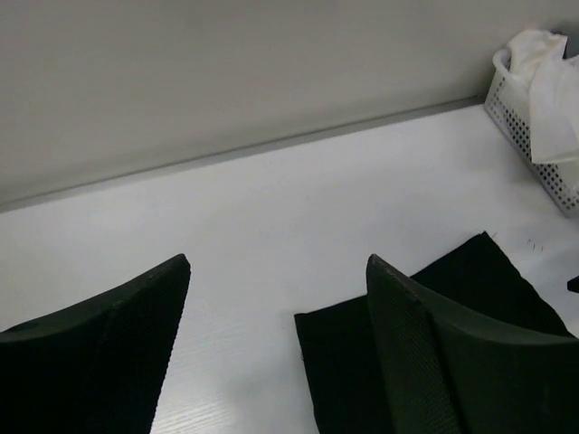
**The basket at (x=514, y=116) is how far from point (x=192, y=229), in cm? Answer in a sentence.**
Point (x=192, y=229) and the basket at (x=514, y=116) sit about 59.4 centimetres from each other.

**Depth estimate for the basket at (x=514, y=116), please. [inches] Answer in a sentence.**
The range from the camera to the basket at (x=514, y=116) is 25.0 inches.

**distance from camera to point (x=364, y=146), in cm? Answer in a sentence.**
The camera is separated from point (x=364, y=146) by 63.0 centimetres.

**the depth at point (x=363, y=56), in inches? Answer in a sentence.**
Point (x=363, y=56) sits 20.7 inches from the camera.

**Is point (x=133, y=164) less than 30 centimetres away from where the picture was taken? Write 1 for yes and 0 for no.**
0

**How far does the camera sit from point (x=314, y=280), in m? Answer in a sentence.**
The estimated depth of point (x=314, y=280) from the camera is 0.506 metres.

